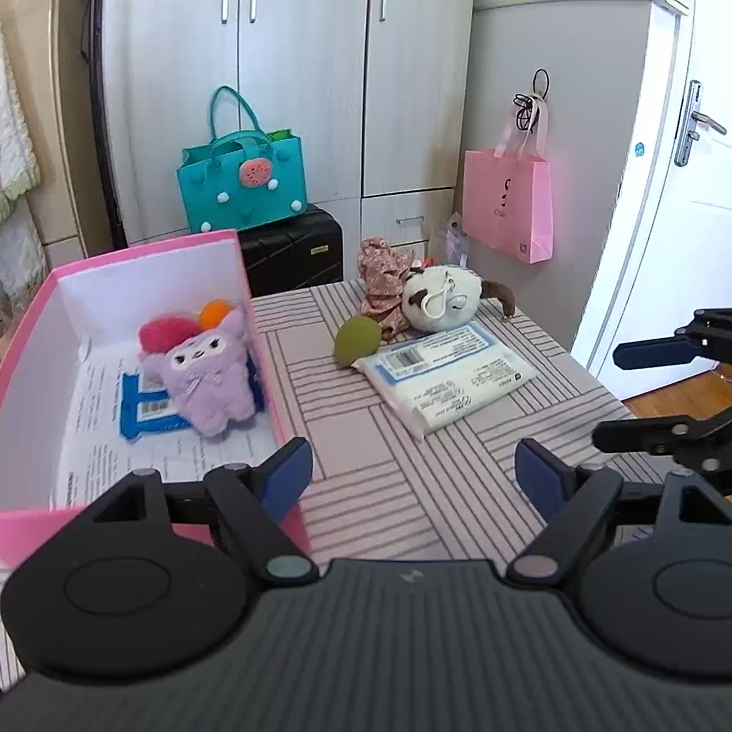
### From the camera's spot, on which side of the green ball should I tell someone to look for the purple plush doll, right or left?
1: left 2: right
1

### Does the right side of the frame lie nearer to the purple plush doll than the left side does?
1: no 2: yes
1

